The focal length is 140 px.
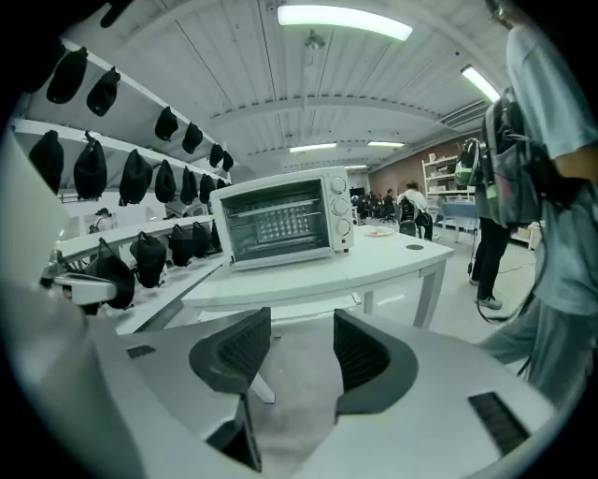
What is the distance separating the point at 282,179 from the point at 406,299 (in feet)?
4.81

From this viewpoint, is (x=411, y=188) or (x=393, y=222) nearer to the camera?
(x=411, y=188)

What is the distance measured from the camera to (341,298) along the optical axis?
10.04 inches

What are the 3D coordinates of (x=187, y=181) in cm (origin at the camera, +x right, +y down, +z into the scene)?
(-80.2, -40.8, 78.4)

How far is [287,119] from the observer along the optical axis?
2.42 m

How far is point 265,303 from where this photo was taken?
289 mm

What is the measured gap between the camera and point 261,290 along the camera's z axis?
30.0cm

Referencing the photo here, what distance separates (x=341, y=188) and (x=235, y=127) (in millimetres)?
3281

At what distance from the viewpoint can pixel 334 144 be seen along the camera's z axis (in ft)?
10.47

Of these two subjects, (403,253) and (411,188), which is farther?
(411,188)

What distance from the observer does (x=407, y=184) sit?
2.12 m

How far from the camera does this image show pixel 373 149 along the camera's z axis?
159.17 inches

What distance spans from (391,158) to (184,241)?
6.15 metres

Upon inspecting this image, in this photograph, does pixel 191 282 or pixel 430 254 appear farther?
pixel 191 282

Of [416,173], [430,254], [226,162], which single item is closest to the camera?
[430,254]

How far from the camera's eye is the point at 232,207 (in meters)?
0.45

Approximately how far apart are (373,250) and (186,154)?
6.701ft

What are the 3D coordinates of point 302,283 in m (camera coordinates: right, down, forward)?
(0.001, 0.096, 0.309)

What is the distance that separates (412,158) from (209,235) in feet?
19.23

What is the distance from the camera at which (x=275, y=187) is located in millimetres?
399

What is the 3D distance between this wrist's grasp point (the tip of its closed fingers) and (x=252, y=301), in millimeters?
226

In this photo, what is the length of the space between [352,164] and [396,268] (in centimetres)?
540.5

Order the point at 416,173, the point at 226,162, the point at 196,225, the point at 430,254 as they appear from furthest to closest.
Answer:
1. the point at 416,173
2. the point at 226,162
3. the point at 196,225
4. the point at 430,254

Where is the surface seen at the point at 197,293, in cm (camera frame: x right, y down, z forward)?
(-28.5, 14.5, 32.0)

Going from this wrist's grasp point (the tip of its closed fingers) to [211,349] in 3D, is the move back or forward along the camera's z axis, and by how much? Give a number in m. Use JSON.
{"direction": "back", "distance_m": 0.060}

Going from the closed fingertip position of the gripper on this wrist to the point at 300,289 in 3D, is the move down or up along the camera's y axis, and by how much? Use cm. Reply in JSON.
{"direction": "down", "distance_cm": 5.3}

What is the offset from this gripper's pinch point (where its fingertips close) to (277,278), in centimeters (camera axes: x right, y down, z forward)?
(-5.7, 4.5, 24.5)
